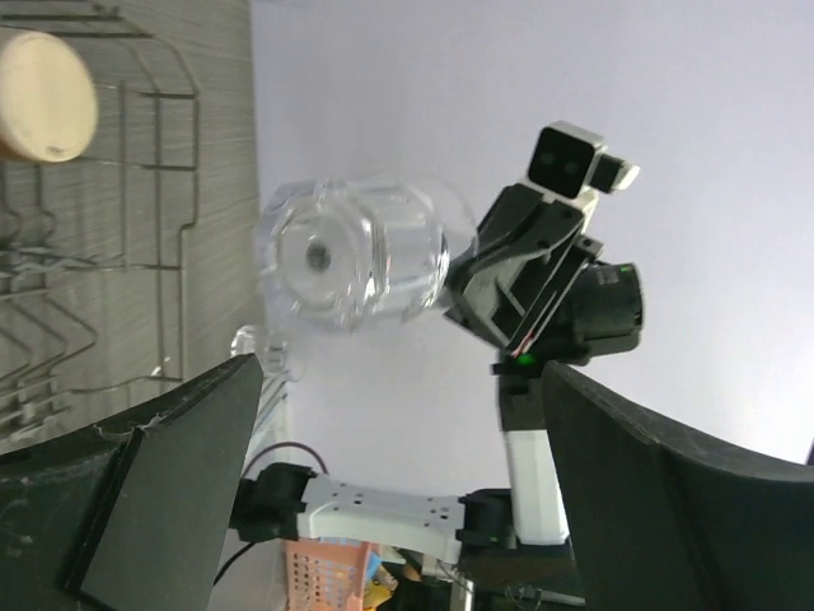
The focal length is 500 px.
Query: For someone facing the lens head-on, which arm, left or right, could reach the dish rack located at 97,225 without crossing their body? Format: JSON
Result: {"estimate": "right"}
Query: If this photo were rotated 90 degrees counterclockwise, would the dish rack located at 97,225 end up nearer the top or bottom? Format: JSON
Result: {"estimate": "bottom"}
Query: Suppose the tan-brown opaque cup and a cup placed at the exact middle of the image trade positions. Which way does the tan-brown opaque cup travel, right or left? Format: JSON
Result: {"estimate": "right"}
Query: If a rail moved the gripper sideways until it reached the tan-brown opaque cup, would it carry the gripper right or left in the camera image? Format: JSON
Result: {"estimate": "left"}
